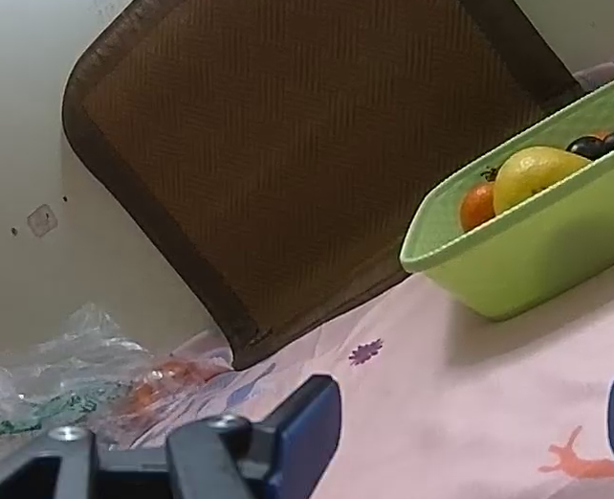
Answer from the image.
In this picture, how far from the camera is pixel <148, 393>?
65.4 cm or so.
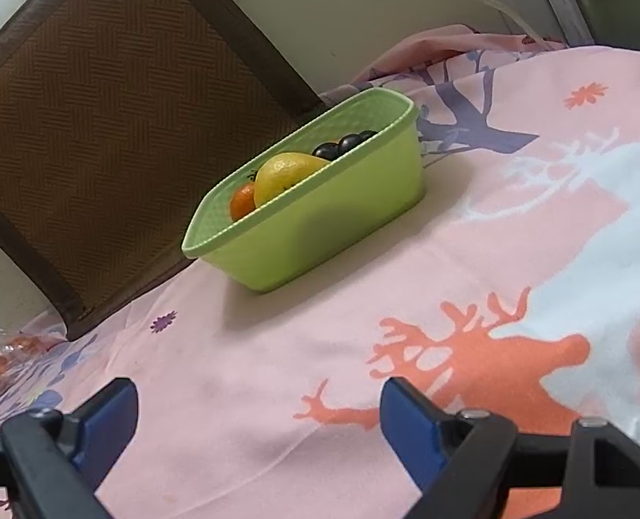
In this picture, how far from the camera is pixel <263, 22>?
54.3 cm or so.
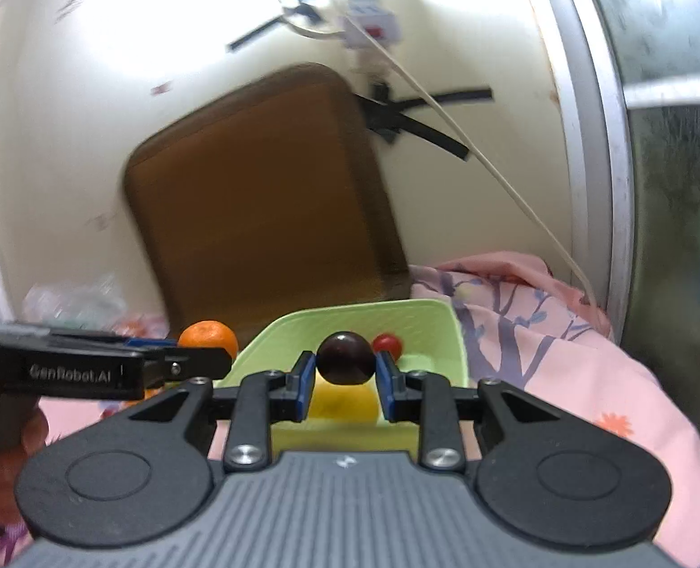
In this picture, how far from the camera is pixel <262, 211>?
42.2 cm or so.
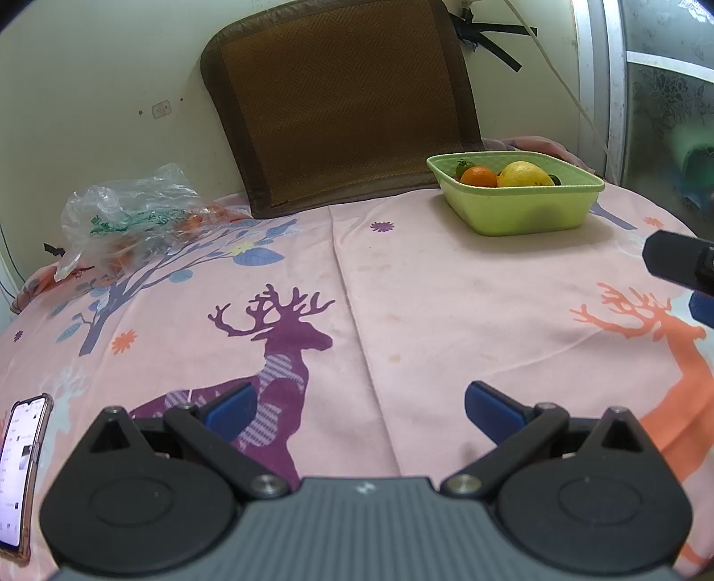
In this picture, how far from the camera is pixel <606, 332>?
18.1 cm or so.
